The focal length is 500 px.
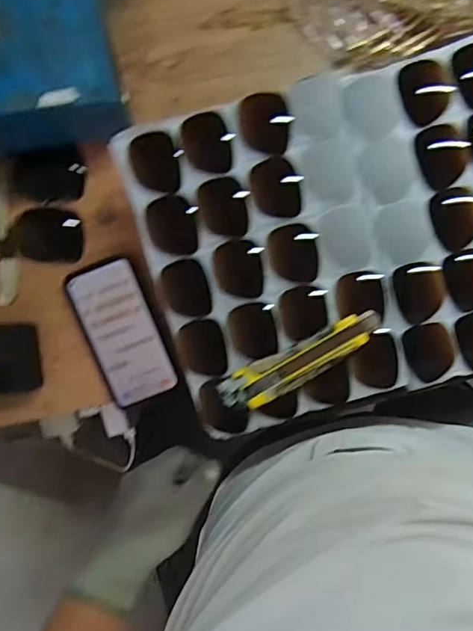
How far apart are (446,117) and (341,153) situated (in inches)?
3.88

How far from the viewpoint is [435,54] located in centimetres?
45.5

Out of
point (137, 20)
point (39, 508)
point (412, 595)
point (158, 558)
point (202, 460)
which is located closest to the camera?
point (412, 595)

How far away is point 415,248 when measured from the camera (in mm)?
458

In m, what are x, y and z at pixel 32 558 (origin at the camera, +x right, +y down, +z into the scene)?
(-0.313, 0.381, 0.793)

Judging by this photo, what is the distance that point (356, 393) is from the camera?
0.464 metres

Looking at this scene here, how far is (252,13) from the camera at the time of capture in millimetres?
567

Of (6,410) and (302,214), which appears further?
(6,410)

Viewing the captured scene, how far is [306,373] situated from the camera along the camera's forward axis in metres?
0.452

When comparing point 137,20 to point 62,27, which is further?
point 137,20

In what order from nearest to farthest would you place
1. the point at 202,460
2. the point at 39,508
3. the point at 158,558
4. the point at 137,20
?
1. the point at 158,558
2. the point at 202,460
3. the point at 137,20
4. the point at 39,508

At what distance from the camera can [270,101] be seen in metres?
0.506

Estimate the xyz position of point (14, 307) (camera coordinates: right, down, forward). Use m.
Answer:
(-0.247, -0.005, 0.608)

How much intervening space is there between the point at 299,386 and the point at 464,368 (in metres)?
0.159

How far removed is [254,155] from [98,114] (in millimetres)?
185

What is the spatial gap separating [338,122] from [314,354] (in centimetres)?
21.1

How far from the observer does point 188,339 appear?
1.615 feet

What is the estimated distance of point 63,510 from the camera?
862 millimetres

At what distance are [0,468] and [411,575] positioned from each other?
66.8cm

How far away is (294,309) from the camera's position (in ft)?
1.601

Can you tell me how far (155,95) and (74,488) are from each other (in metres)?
0.636

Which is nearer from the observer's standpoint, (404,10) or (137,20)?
(404,10)

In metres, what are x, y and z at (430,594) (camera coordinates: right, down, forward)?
(0.106, 0.153, 0.249)
